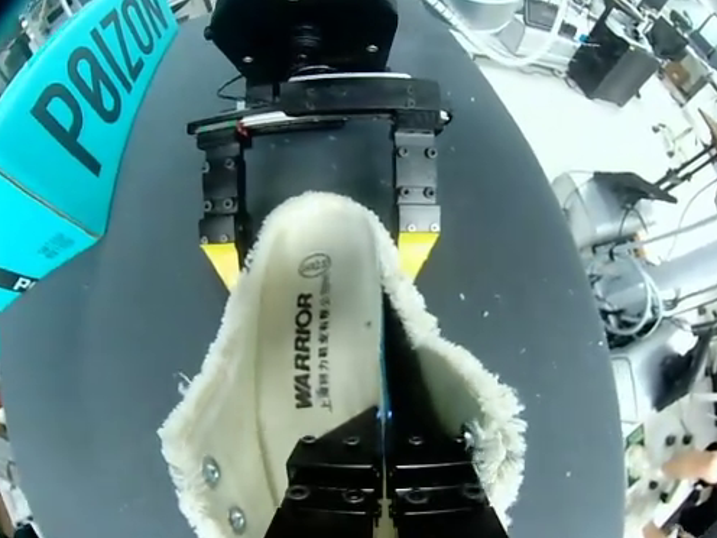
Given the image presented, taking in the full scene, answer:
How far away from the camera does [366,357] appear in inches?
4.30

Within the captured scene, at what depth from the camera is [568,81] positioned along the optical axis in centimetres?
136.2

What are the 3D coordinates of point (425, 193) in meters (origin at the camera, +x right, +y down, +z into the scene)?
(0.032, -0.037, 0.143)

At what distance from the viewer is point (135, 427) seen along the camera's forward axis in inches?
5.86

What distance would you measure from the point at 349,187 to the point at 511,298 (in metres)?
0.131

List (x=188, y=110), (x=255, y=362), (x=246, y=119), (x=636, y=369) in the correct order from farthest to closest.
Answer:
1. (x=636, y=369)
2. (x=188, y=110)
3. (x=246, y=119)
4. (x=255, y=362)

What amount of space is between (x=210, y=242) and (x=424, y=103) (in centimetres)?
12.3

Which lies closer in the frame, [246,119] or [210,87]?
[246,119]

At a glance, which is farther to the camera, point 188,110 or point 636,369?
point 636,369

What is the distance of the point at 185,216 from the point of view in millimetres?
195

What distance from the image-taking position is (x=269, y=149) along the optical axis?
21.2cm

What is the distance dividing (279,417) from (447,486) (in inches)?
2.69

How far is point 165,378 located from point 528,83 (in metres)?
2.018

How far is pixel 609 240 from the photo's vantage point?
0.705 metres

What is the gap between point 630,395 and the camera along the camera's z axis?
546 millimetres

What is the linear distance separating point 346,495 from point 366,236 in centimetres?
9.1

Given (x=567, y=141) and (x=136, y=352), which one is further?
(x=567, y=141)

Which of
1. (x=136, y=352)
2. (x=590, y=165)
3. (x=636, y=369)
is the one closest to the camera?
(x=136, y=352)

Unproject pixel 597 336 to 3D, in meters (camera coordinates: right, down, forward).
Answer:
(0.181, 0.047, 0.176)

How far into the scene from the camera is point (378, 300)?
11.4cm

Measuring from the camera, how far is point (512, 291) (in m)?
0.184

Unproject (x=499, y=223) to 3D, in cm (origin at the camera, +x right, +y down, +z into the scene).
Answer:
(9.9, -3.4, 19.9)

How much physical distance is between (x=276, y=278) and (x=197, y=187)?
5.37 inches
